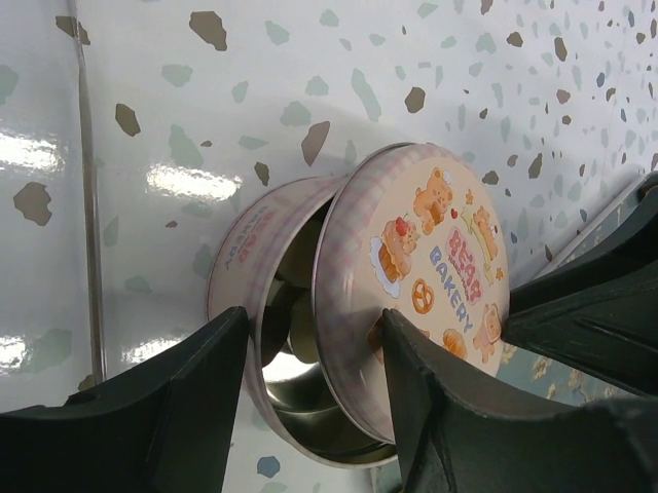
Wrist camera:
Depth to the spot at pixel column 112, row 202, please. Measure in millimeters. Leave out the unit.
173
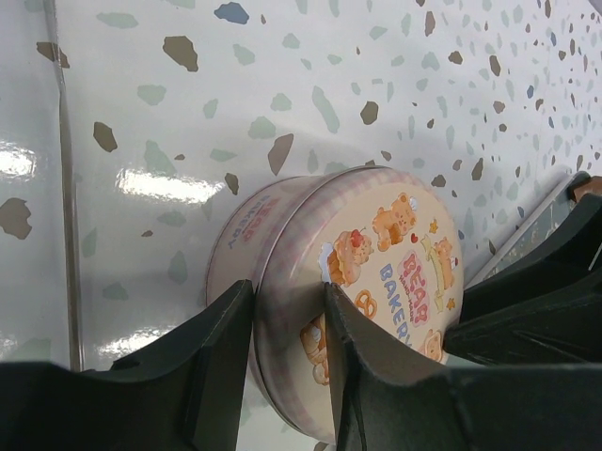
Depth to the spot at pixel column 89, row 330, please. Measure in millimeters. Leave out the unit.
168
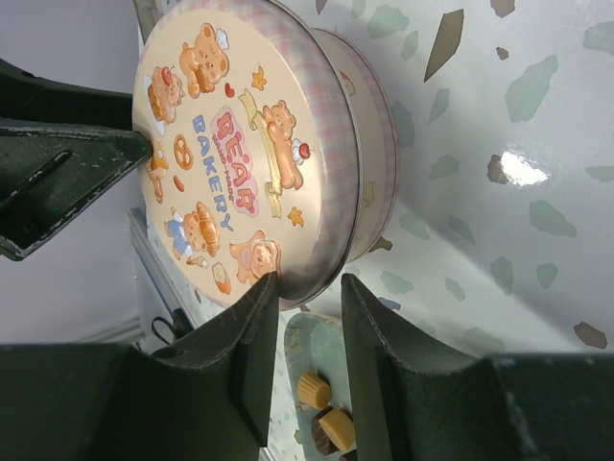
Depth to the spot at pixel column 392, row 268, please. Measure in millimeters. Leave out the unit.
195
